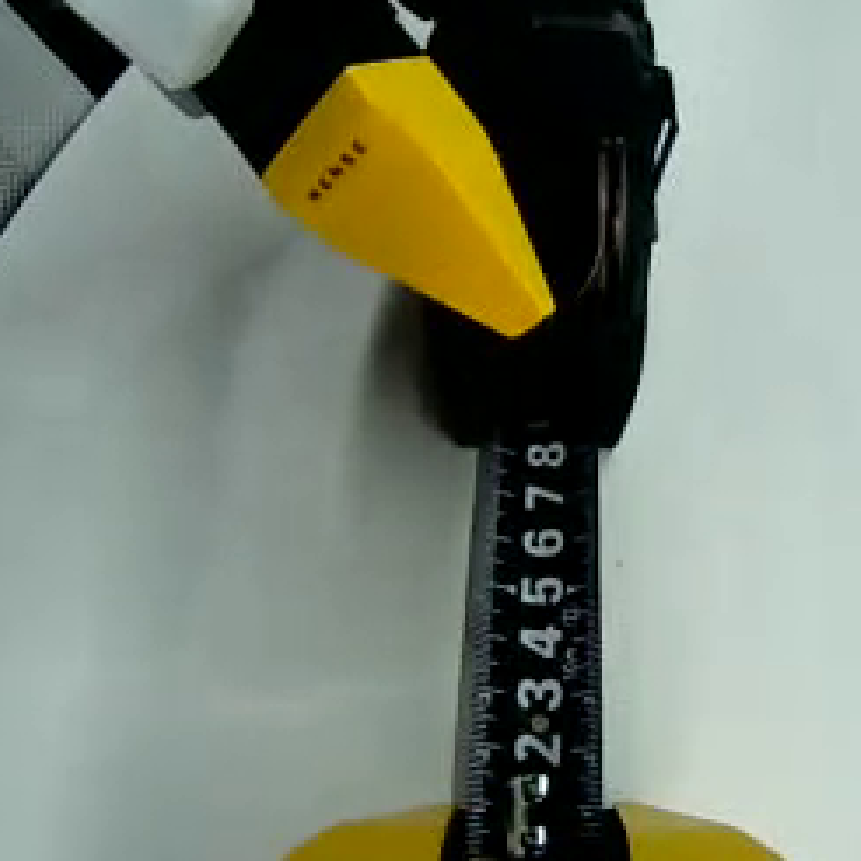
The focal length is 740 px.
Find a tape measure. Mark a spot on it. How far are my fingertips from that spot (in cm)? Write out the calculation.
Where the fingertips would meet: pixel (535, 799), depth: about 12.5 cm
Tape measure: pixel (530, 757), depth: about 11.6 cm
Forward = object depth - fingertip depth = 11.6 - 12.5 = -0.9 cm
Right of the fingertips: about -0.1 cm
Down from the fingertips: about -1.3 cm
Total distance = sqrt(forward^2 + right^2 + down^2) = sqrt((-0.9)^2 + (-0.1)^2 + (-1.3)^2) = 1.6 cm
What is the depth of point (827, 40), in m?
0.261
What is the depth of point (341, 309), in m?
0.194
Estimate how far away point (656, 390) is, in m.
0.172
